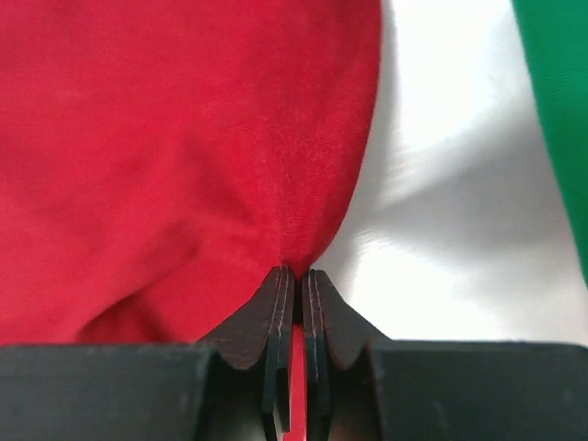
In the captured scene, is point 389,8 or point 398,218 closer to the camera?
point 389,8

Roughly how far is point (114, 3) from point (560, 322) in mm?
222

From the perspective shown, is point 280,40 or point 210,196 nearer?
point 280,40

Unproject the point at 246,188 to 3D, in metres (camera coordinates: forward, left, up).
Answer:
(0.156, 0.018, 0.012)

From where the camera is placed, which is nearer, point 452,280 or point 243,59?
point 243,59

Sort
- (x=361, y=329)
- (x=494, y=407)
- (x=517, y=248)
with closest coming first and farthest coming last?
(x=494, y=407) < (x=361, y=329) < (x=517, y=248)

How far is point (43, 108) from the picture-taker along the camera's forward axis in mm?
177

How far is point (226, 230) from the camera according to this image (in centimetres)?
16.5

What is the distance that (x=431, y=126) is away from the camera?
0.15m

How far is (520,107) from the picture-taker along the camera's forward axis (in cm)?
13.9

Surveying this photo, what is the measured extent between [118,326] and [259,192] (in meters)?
0.11

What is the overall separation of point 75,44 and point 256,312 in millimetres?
144

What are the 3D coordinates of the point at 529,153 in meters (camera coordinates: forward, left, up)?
(0.142, -0.087, 0.024)

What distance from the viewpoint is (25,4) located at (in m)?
0.16

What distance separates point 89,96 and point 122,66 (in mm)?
22

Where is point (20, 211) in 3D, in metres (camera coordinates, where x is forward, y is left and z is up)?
(0.188, 0.129, 0.004)

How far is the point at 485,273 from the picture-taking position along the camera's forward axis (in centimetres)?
16.5

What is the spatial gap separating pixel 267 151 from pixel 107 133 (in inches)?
3.00

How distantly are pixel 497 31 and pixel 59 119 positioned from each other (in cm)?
18.0

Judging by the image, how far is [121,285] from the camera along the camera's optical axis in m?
0.18

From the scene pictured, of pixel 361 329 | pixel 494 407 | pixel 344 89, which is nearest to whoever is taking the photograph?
pixel 494 407

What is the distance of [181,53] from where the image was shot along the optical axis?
154 mm

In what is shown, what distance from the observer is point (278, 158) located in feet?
0.47
